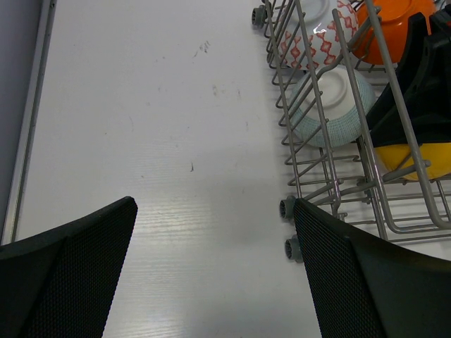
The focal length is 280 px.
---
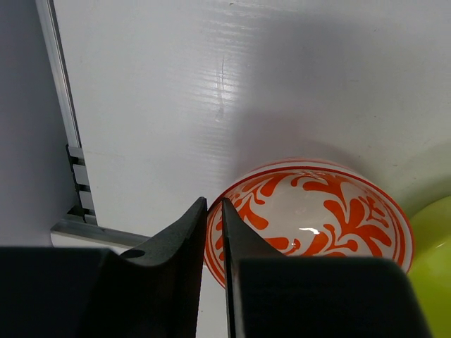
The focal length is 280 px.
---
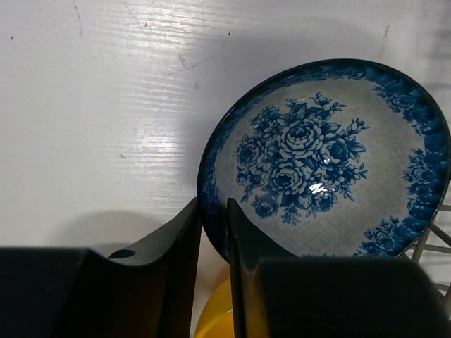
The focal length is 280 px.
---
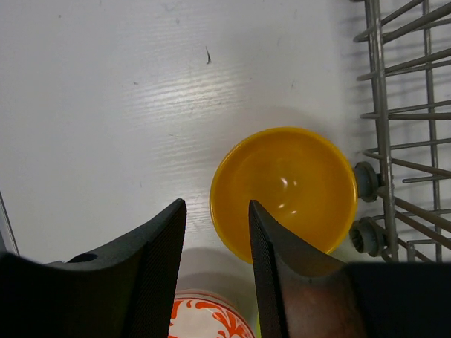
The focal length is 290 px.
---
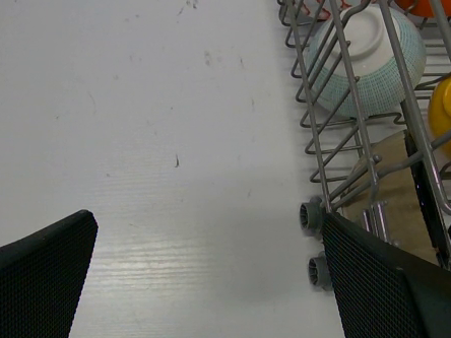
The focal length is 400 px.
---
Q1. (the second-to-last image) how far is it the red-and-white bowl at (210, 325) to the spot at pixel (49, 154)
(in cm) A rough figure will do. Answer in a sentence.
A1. The red-and-white bowl at (210, 325) and the spot at pixel (49, 154) are 22 centimeters apart.

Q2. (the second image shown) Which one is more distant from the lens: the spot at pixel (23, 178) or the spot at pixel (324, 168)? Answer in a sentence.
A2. As for the spot at pixel (23, 178) and the spot at pixel (324, 168), the farther away is the spot at pixel (23, 178).

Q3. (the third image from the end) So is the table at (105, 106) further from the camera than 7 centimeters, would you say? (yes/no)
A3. Yes.

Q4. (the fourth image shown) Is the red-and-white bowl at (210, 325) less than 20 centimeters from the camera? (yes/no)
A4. No.

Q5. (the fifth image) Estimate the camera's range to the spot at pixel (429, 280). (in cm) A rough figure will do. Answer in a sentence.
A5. The spot at pixel (429, 280) has a depth from the camera of 8 centimeters.

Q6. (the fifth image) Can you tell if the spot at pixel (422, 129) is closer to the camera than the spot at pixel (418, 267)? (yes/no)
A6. No.

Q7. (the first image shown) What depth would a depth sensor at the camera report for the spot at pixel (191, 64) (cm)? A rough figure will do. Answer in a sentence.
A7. The spot at pixel (191, 64) appears at a camera distance of 45 centimeters.

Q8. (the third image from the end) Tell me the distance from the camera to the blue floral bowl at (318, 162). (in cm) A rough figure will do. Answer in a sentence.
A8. The blue floral bowl at (318, 162) sits 17 centimeters from the camera.

